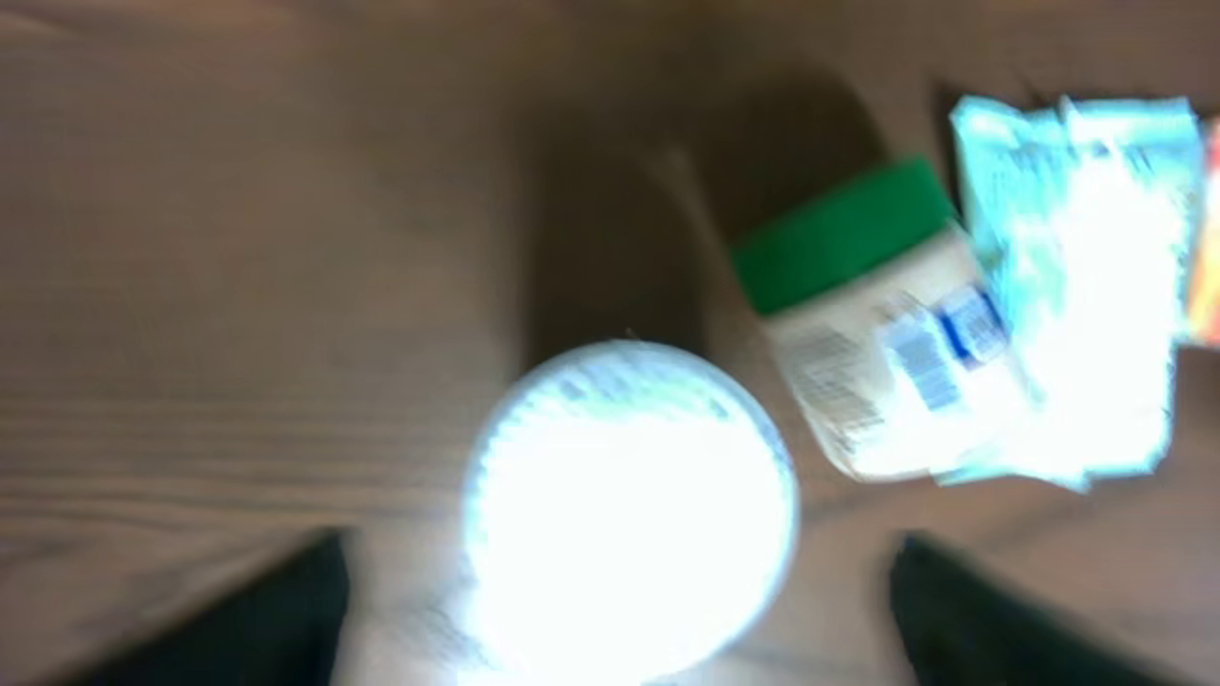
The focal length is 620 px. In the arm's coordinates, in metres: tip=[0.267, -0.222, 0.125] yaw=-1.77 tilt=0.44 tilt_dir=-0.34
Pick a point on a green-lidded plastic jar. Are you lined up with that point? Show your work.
Green-lidded plastic jar: at (858, 269)
Spot straight below the gripper: (596, 488)
Error right in the picture ≈ 0.070 m
Error up in the picture ≈ 0.054 m
Picture right, in the arm's axes = (cos(yaw), sin(yaw)) = (cos(-1.77), sin(-1.77)) = (-0.198, -0.980)
Picture up, in the arm's axes = (-sin(yaw), cos(yaw)) = (0.980, -0.198)
Move = error right × picture right + error up × picture up = 0.070 × (-0.198, -0.980) + 0.054 × (0.980, -0.198) = (0.039, -0.079) m
New position = tip + move = (0.267, -0.222) + (0.039, -0.079) = (0.306, -0.301) m
Length of the move = √(0.039² + (-0.079)²) = 0.088 m
Lined up (within 0.02 m)? 0.088 ≥ 0.02, so no
